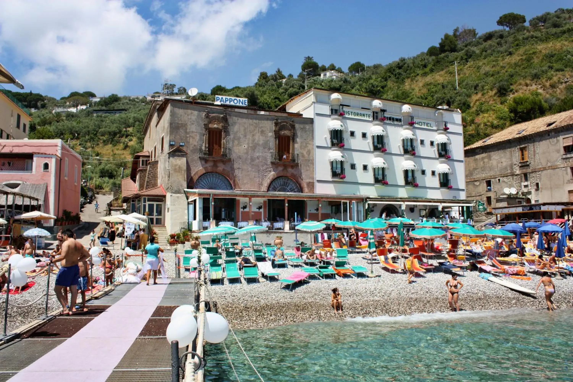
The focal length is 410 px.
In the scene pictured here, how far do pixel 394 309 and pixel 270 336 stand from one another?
5313 millimetres

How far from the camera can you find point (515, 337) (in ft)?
40.9

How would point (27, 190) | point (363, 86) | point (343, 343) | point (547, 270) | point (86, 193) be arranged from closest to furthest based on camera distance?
1. point (343, 343)
2. point (547, 270)
3. point (27, 190)
4. point (86, 193)
5. point (363, 86)

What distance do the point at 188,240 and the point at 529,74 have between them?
60559 mm

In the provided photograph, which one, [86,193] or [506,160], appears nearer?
[506,160]

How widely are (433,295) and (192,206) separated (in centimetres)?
1817

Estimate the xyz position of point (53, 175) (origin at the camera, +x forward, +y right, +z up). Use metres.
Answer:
(28.66, -16.37, 1.08)

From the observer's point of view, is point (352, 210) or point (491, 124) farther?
point (491, 124)

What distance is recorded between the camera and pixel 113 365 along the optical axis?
5562mm

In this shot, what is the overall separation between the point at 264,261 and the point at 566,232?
17458 mm

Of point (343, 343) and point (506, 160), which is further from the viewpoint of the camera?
point (506, 160)

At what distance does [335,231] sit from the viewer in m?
29.6

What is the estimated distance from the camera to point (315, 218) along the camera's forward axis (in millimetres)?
34156

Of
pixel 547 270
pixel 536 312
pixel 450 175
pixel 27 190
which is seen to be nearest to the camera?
pixel 536 312

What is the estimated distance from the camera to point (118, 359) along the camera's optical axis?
19.2 feet

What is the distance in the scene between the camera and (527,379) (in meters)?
9.48

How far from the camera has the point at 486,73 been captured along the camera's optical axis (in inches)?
2763

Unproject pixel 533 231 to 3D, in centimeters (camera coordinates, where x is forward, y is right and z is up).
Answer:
(3194, 1938, -313)

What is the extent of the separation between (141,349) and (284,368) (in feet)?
15.0

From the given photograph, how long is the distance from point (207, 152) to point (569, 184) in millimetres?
30624

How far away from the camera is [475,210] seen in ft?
136

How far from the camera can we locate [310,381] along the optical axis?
9203 millimetres

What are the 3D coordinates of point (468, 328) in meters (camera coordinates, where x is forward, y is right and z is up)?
(13.37, 5.96, -4.51)
